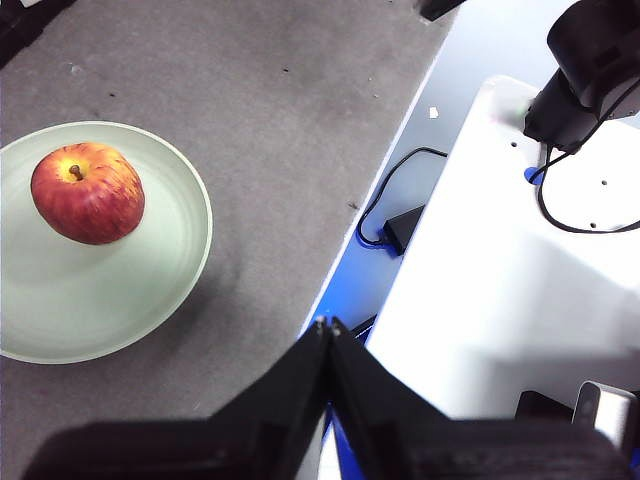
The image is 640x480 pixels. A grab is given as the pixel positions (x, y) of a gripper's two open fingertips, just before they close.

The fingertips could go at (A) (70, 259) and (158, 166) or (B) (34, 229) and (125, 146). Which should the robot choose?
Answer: B

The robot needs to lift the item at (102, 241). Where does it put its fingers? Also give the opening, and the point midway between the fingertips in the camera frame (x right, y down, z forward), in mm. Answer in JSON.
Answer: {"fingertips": [[43, 240], [134, 150]], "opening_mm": 88, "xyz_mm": [-167, -34, 323]}

